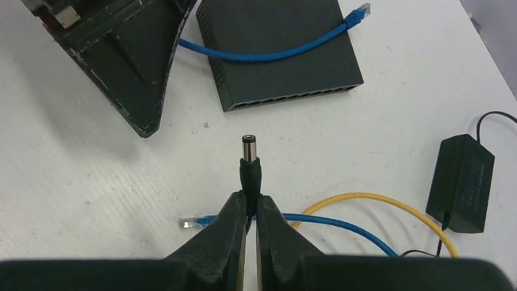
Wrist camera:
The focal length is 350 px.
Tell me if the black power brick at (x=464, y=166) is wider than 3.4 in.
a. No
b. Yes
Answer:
a.
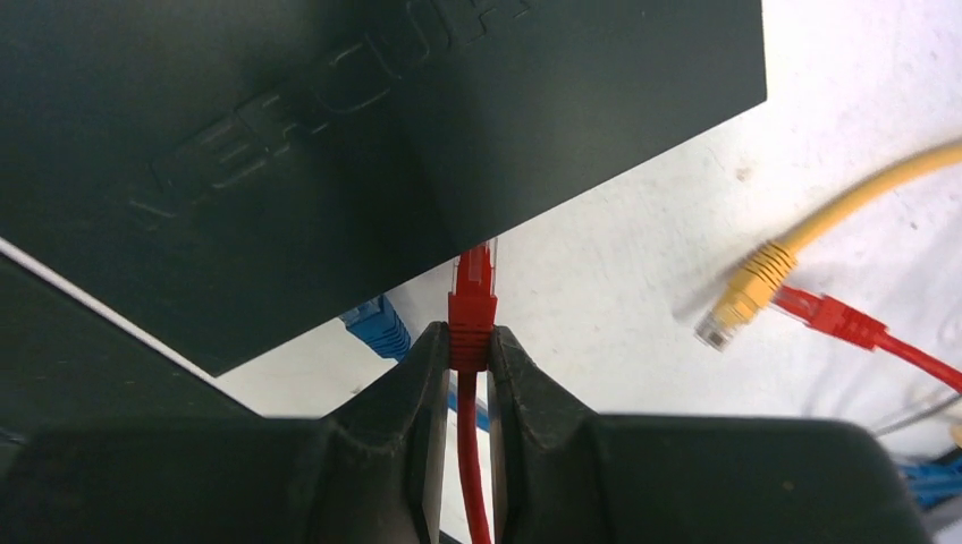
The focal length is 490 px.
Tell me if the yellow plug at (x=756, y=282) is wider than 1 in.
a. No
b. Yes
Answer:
a.
